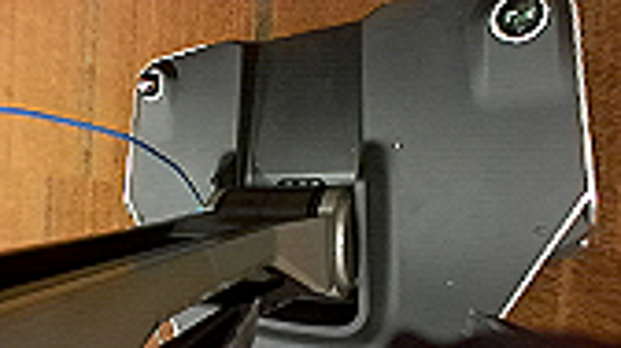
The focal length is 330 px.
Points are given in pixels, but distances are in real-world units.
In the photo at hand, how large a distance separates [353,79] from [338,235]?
236 millimetres

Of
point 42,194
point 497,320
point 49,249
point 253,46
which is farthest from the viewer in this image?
point 42,194

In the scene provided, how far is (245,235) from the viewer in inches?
9.30

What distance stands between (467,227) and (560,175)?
0.337ft

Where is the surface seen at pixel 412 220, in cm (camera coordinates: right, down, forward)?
(11.7, 5.3, 38.3)

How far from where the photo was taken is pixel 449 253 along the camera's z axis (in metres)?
0.368

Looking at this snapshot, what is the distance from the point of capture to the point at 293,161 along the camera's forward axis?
1.600 feet

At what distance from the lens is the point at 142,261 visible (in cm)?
16.1

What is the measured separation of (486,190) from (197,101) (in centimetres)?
42.8

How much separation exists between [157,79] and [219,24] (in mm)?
385

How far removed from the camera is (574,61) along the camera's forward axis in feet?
1.121

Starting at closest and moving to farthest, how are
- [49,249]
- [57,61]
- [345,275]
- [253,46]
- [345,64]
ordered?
[49,249] → [345,275] → [345,64] → [253,46] → [57,61]

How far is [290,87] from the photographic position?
51.1 centimetres

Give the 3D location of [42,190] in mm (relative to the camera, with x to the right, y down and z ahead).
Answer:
(-997, 63, 1243)

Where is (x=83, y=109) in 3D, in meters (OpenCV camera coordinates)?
(-0.747, -0.214, 1.099)

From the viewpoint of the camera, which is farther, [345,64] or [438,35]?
[345,64]

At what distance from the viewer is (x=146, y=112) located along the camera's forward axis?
57.1cm

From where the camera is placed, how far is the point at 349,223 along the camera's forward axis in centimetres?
35.0

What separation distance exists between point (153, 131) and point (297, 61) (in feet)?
0.882

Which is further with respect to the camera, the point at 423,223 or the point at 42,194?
the point at 42,194

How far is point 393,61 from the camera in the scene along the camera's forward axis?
0.413m

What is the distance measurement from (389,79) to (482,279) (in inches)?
9.88

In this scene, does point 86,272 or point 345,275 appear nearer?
point 86,272
